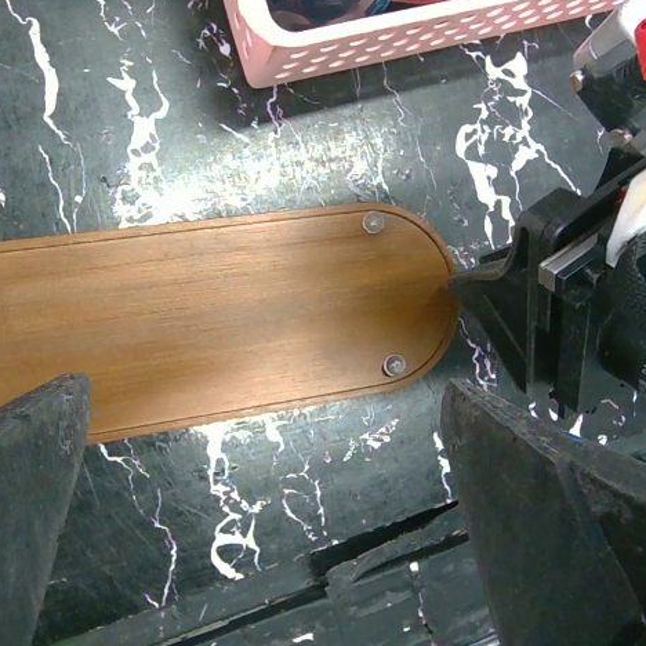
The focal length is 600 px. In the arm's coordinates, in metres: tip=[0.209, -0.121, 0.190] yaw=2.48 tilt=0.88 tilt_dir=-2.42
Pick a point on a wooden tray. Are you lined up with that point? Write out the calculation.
Wooden tray: pixel (228, 318)
Spot straight below the gripper: (200, 351)
Offset right in the picture ~ 0.014 m
Offset up in the picture ~ 0.016 m
Picture right, in the arm's axes = (cos(yaw), sin(yaw)) = (cos(2.48), sin(2.48)) = (-0.789, 0.614)
Picture up, in the arm's axes = (-sin(yaw), cos(yaw)) = (-0.614, -0.789)
Move = offset right * picture right + offset up * picture up = 0.014 * (-0.789, 0.614) + 0.016 * (-0.614, -0.789) = (-0.021, -0.004) m
Target = tip + move = (0.209, -0.121) + (-0.021, -0.004) = (0.188, -0.125) m
Length of the move = sqrt((-0.021)**2 + (-0.004)**2) = 0.021 m
Lined up (within 0.02 m)? 0.021 >= 0.02, so no
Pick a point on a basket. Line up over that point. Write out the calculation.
Basket: pixel (285, 55)
Spot straight below the gripper: (200, 351)
Offset right in the picture ~ 0.032 m
Offset up in the picture ~ 0.131 m
Picture right, in the arm's axes = (cos(yaw), sin(yaw)) = (cos(2.48), sin(2.48)) = (-0.789, 0.614)
Picture up, in the arm's axes = (-sin(yaw), cos(yaw)) = (-0.614, -0.789)
Move = offset right * picture right + offset up * picture up = 0.032 * (-0.789, 0.614) + 0.131 * (-0.614, -0.789) = (-0.106, -0.084) m
Target = tip + move = (0.209, -0.121) + (-0.106, -0.084) = (0.103, -0.205) m
Length of the move = sqrt((-0.106)**2 + (-0.084)**2) = 0.135 m
Lined up before moving (within 0.02 m)? 0.135 >= 0.02, so no
